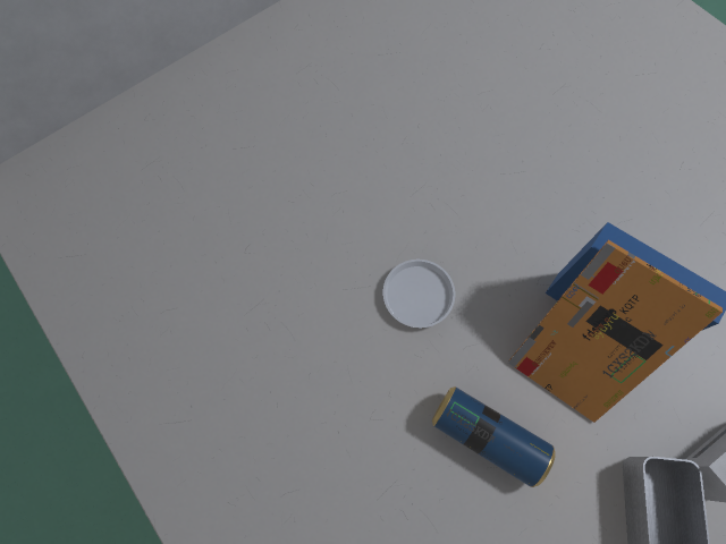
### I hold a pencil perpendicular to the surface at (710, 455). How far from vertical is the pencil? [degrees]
About 89°.

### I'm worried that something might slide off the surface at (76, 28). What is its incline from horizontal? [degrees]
About 90°.

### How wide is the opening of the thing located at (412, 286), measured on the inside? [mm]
About 88 mm.

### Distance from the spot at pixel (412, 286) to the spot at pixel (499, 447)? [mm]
About 228 mm.

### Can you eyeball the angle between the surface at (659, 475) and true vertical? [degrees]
About 90°.

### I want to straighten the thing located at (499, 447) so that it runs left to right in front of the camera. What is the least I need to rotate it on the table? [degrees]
About 32°.

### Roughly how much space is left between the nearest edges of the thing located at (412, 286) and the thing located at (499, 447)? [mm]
About 82 mm.

